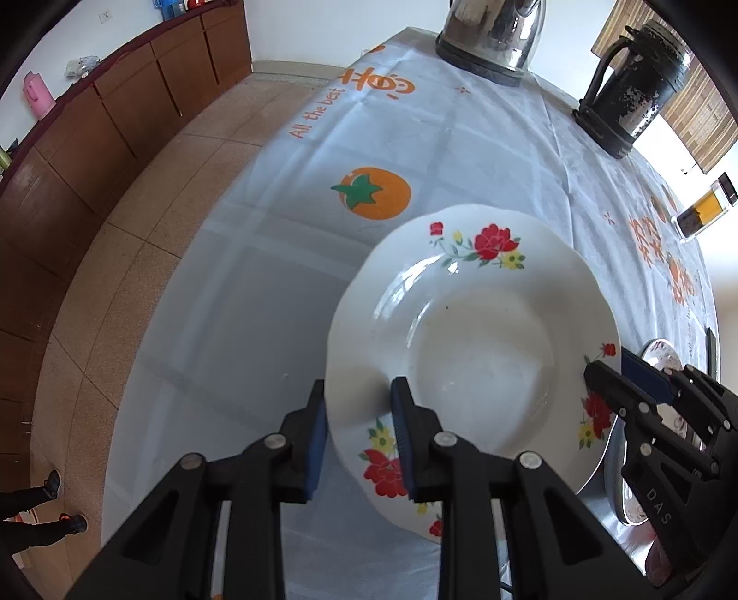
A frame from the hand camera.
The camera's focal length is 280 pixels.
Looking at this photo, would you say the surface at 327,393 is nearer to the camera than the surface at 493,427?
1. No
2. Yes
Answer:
2
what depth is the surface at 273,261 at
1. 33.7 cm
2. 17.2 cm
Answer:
2
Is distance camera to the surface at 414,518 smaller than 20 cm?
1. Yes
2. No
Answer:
1
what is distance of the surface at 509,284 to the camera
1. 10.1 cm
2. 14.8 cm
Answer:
2
